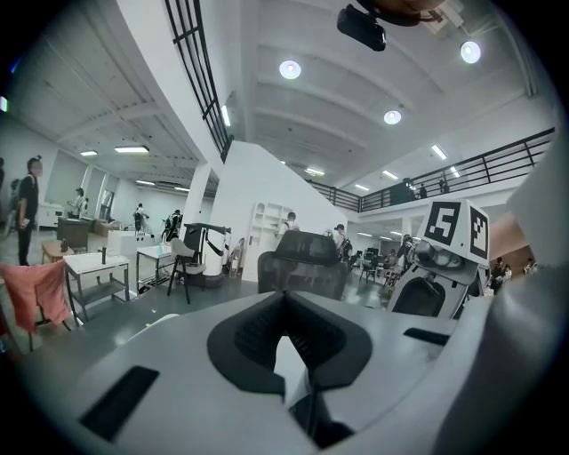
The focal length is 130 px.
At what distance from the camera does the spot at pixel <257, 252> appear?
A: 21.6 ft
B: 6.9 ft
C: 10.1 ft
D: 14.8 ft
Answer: C: 10.1 ft
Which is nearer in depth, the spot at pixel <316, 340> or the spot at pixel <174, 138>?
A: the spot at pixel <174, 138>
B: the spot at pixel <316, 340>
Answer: B: the spot at pixel <316, 340>
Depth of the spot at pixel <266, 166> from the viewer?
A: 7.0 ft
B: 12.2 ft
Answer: B: 12.2 ft
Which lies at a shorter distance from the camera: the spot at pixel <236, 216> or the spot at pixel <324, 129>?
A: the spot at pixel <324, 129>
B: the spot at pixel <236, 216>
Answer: B: the spot at pixel <236, 216>
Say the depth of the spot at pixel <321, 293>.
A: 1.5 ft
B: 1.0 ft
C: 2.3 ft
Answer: C: 2.3 ft
